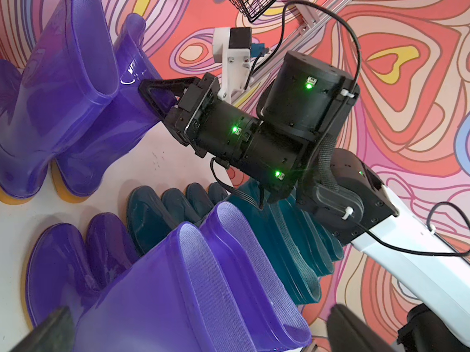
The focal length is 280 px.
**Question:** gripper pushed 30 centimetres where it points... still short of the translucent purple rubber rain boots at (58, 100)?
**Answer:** no

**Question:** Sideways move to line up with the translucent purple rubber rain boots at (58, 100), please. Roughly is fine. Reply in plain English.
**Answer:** I'd say 14 centimetres left.

